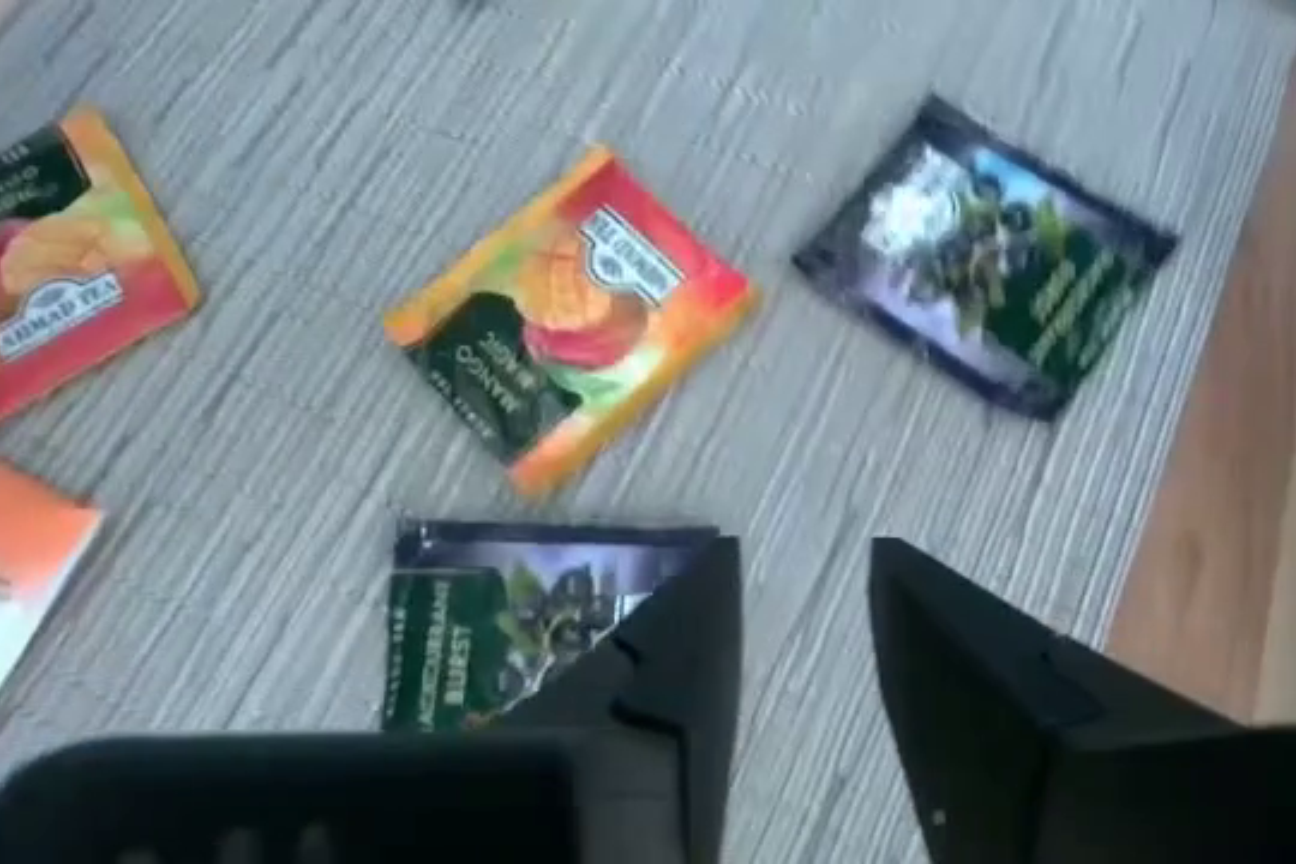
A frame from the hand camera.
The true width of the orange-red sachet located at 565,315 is 2.9 in.
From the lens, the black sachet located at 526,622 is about 6.9 in away.
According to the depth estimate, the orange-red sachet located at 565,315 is 7.8 in from the camera.
